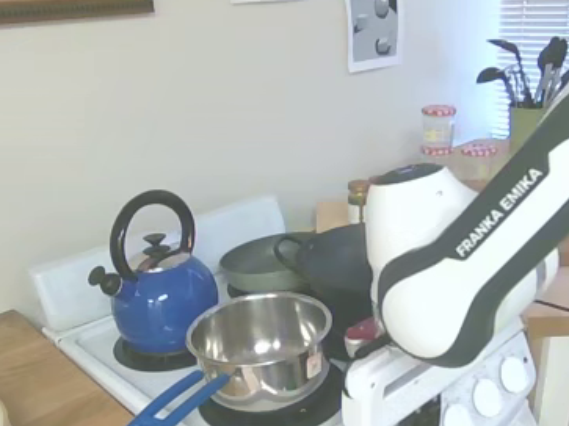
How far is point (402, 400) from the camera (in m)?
0.627
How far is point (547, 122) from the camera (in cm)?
38.2
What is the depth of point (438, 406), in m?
0.681
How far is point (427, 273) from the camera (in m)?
0.454
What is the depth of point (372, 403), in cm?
59.9
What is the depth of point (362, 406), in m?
0.593
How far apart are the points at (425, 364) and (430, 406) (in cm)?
6.1
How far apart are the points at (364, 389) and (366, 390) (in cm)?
0.3
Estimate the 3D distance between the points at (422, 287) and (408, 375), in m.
0.201
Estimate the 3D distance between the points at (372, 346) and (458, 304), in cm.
17.3
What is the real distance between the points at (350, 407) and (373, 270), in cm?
13.8
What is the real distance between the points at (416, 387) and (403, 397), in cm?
1.9
